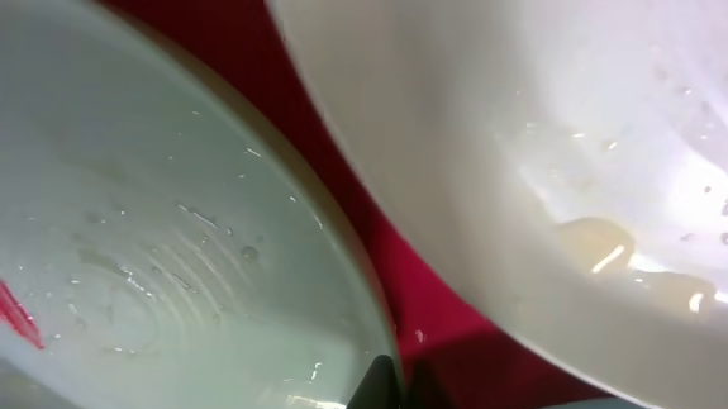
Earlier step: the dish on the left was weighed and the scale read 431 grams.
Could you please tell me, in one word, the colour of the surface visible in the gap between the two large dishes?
Red
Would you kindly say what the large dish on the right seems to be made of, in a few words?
Glazed ceramic or smooth plastic
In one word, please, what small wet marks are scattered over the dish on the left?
Droplets
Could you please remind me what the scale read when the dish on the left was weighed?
The scale read 431 grams.
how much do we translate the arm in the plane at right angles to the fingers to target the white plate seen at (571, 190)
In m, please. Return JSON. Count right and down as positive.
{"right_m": 0.030, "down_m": -0.047}
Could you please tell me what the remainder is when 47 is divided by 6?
The remainder is 5
